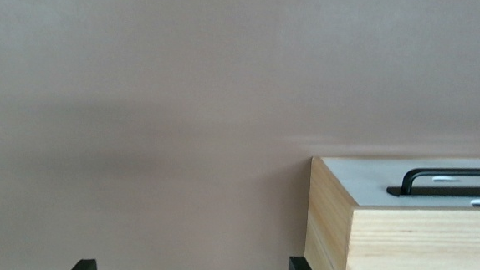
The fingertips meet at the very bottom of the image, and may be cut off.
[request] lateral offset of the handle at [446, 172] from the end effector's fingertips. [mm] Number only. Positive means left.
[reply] -307
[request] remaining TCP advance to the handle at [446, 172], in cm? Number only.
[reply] 24.9
